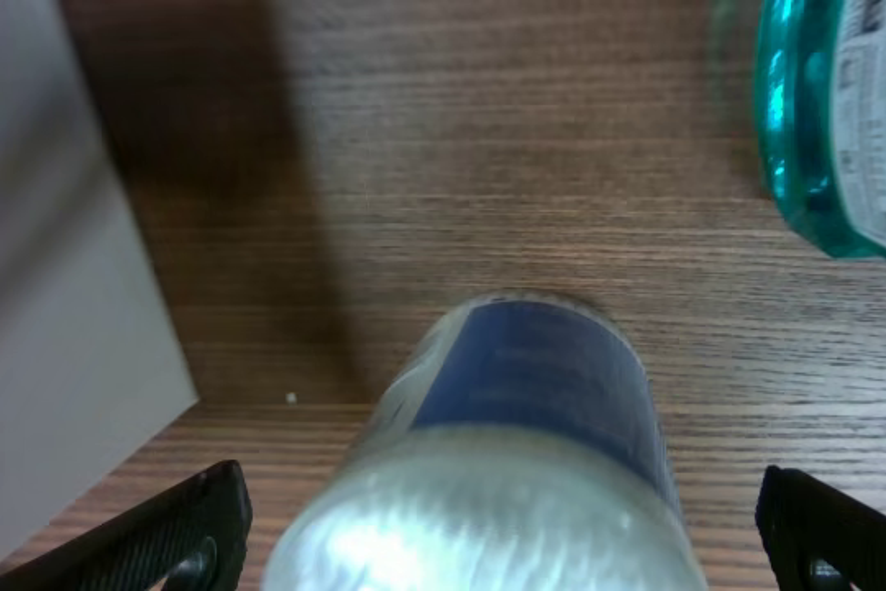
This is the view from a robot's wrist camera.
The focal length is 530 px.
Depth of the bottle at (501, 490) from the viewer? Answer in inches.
3.0
